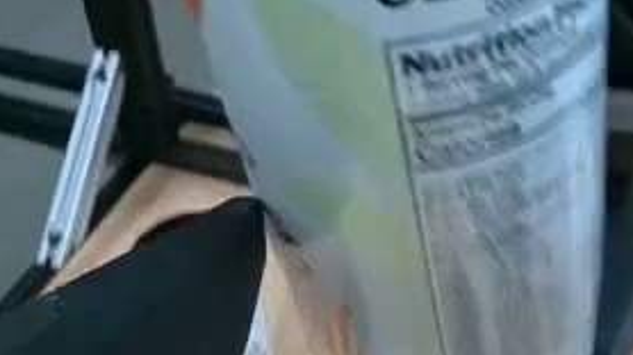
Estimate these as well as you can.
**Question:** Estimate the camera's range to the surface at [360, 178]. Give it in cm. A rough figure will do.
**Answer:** The surface at [360, 178] sits about 10cm away.

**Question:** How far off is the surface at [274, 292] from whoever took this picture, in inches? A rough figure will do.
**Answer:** Maybe 21in.

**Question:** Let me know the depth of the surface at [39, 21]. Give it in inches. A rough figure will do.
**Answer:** Roughly 96in.

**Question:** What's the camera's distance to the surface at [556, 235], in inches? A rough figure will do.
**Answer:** Looks like 4in.

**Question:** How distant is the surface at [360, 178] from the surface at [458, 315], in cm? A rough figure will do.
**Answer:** Straight line: 3cm.

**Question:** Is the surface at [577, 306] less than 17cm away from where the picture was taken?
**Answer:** Yep.

